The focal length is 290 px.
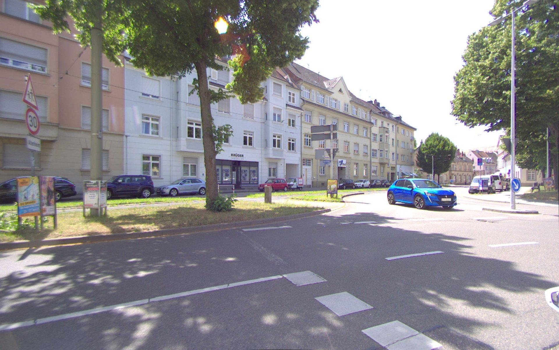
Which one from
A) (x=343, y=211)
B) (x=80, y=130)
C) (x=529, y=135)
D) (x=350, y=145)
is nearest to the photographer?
(x=343, y=211)

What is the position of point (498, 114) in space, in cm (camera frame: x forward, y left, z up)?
(2273, -1724, 474)

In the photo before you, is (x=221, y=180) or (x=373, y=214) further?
(x=221, y=180)

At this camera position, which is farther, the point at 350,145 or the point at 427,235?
the point at 350,145

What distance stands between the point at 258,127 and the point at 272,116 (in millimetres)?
5311

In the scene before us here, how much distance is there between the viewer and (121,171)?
23587 mm

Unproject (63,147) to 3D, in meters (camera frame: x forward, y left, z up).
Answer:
(20.78, 15.84, 2.08)

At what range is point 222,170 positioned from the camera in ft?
104

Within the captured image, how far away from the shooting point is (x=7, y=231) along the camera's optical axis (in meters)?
5.88

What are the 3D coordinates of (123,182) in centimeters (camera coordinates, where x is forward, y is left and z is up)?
(1969, 1088, -34)

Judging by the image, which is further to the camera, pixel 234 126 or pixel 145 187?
pixel 234 126

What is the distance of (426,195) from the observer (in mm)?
13455

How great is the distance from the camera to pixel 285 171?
139 ft

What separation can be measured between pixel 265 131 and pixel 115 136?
55.5 feet

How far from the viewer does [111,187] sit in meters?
19.3

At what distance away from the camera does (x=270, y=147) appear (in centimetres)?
3531

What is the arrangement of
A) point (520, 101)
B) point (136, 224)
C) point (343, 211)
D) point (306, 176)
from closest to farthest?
point (136, 224) < point (343, 211) < point (520, 101) < point (306, 176)

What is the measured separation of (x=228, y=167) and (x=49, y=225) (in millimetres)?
25743

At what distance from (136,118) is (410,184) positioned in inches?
869

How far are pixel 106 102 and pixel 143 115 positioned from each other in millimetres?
3116

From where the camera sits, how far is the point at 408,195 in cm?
1457

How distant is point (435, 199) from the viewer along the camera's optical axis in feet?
43.6

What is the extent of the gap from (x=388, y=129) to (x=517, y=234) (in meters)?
61.3
